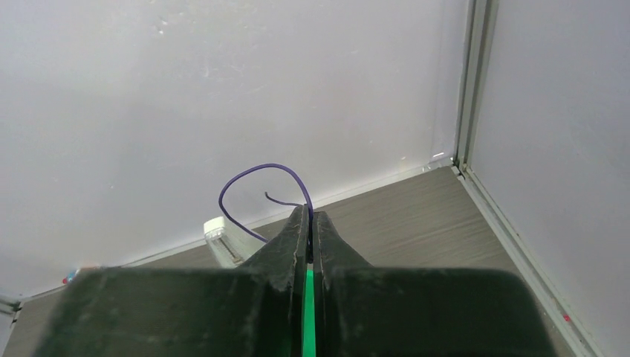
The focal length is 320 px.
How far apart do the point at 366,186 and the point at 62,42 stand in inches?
23.50

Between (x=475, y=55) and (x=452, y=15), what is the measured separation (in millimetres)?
79

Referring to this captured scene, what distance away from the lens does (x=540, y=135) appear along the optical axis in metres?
0.47

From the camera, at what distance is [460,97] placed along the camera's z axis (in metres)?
0.62

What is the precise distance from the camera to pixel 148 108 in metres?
0.52

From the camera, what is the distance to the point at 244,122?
576 mm

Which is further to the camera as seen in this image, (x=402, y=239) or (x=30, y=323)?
(x=30, y=323)

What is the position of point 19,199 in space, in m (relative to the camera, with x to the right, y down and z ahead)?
(-0.561, 0.038, 0.600)

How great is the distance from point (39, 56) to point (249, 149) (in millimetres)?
332

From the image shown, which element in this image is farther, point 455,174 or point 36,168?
point 455,174

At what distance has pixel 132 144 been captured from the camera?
56.4cm

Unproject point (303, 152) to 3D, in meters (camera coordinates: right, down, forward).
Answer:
(-0.027, -0.055, 0.656)

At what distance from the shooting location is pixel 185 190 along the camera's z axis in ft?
2.19

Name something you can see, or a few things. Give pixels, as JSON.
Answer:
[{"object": "single purple strand", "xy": [249, 171]}]

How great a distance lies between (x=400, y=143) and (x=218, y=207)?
0.42 metres

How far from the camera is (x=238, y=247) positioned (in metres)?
0.56

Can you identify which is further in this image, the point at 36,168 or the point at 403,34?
the point at 36,168

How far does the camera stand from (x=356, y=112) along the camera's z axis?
24.04 inches
